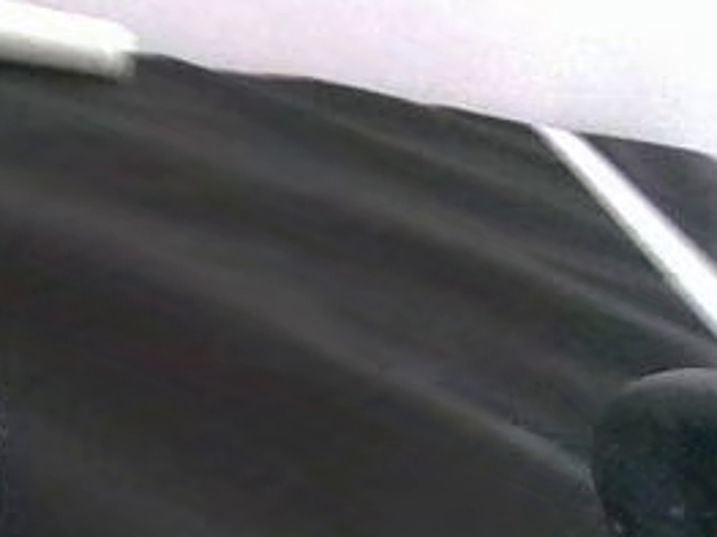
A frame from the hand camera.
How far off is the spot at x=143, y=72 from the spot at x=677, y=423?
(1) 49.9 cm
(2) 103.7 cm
1

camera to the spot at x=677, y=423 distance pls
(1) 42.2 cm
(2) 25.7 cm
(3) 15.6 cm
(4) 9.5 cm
4

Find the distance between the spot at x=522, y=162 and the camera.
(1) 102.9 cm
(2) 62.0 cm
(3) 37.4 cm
2

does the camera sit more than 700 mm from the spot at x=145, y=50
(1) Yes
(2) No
2

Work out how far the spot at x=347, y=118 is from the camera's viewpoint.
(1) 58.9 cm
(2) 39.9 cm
1

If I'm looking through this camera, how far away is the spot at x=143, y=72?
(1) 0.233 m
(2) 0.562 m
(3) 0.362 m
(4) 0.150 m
2

